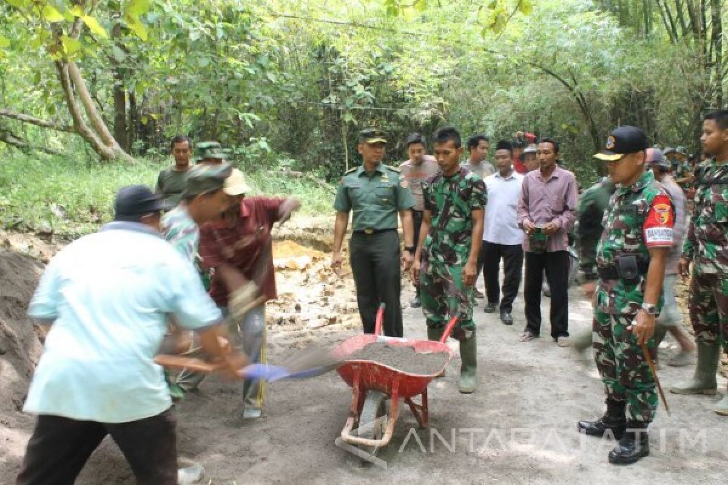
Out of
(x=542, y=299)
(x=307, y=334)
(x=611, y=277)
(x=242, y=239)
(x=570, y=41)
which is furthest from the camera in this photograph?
(x=570, y=41)

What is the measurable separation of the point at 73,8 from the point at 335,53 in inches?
421

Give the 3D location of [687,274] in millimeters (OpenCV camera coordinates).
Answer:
(2645, 261, 4652)

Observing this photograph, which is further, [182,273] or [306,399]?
[306,399]

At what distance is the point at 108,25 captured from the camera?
762cm

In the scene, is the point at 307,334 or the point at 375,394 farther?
the point at 307,334

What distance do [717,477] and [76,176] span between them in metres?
10.0

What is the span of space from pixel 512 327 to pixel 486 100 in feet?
28.8

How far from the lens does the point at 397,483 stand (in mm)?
3199

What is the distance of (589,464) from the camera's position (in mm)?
3314

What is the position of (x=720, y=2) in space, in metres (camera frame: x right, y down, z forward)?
(5.54, -3.74, 8.83)

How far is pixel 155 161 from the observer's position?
41.8 feet

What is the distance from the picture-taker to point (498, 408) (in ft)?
13.5

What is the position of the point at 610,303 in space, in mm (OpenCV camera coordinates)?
(1405, 348, 3246)

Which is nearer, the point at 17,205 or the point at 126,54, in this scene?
the point at 17,205

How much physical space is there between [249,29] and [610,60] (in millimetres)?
6080

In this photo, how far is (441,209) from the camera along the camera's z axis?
4.39 m

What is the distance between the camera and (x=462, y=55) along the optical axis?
1345cm

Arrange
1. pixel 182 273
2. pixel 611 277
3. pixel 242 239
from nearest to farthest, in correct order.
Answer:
pixel 182 273, pixel 611 277, pixel 242 239

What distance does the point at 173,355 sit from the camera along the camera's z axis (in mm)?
2672

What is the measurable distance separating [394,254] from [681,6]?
26.8 ft

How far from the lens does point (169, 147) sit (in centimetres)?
1431

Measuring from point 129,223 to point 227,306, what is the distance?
1928 millimetres
